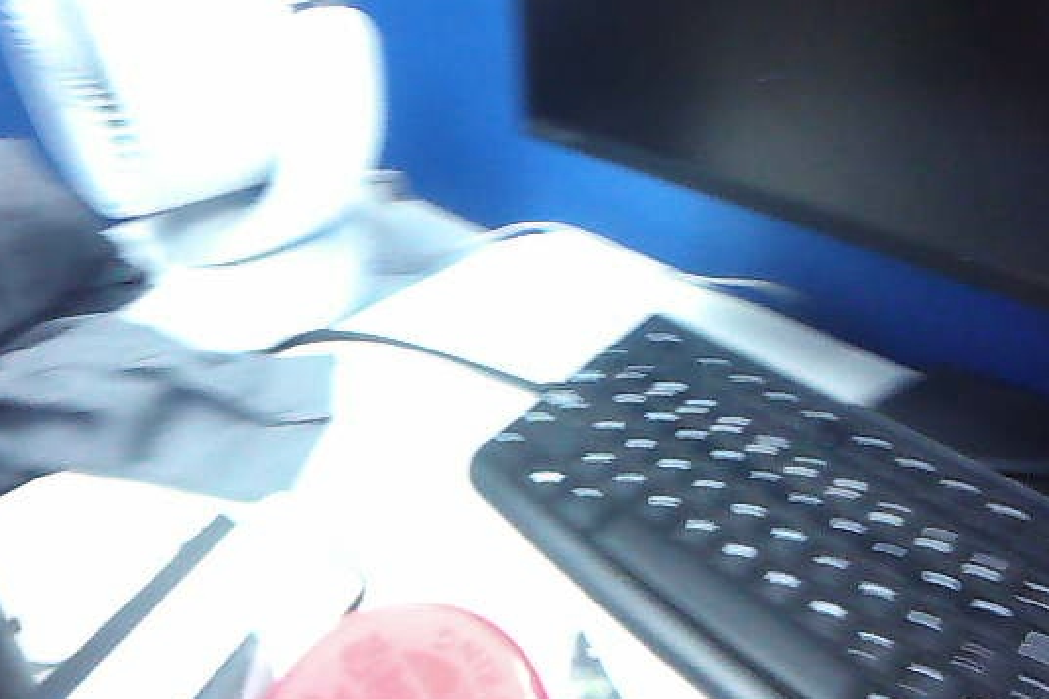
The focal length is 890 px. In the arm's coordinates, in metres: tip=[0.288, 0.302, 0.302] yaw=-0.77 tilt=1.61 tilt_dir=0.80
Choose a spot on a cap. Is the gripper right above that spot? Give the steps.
Cap: at (402, 682)
Going straight down, the gripper lands at: (413, 644)
Error right in the picture ≈ 0.001 m
Error up in the picture ≈ -0.009 m
Picture right, in the arm's axes = (cos(yaw), sin(yaw)) = (cos(-0.77), sin(-0.77)) = (0.718, -0.696)
Picture up, in the arm's axes = (-sin(yaw), cos(yaw)) = (0.696, 0.718)
Move = error right × picture right + error up × picture up = 0.001 × (0.718, -0.696) + (-0.009) × (0.696, 0.718) = (-0.006, -0.007) m
New position = tip + move = (0.288, 0.302) + (-0.006, -0.007) = (0.282, 0.295) m
Distance to move = √((-0.006)² + (-0.007)²) = 0.009 m
Lined up (within 0.02 m)? 0.009 < 0.02, so yes
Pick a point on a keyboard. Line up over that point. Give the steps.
Keyboard: at (841, 536)
Going straight down, the gripper lands at: (413, 644)
Error right in the picture ≈ 0.135 m
Error up in the picture ≈ 0.204 m
Picture right, in the arm's axes = (cos(yaw), sin(yaw)) = (cos(-0.77), sin(-0.77)) = (0.718, -0.696)
Picture up, in the arm's axes = (-sin(yaw), cos(yaw)) = (0.696, 0.718)
Move = error right × picture right + error up × picture up = 0.135 × (0.718, -0.696) + 0.204 × (0.696, 0.718) = (0.239, 0.053) m
New position = tip + move = (0.288, 0.302) + (0.239, 0.053) = (0.527, 0.355) m
Distance to move = √(0.239² + 0.053²) = 0.245 m
Lined up to begin with (within 0.02 m)? 0.245 ≥ 0.02, so no
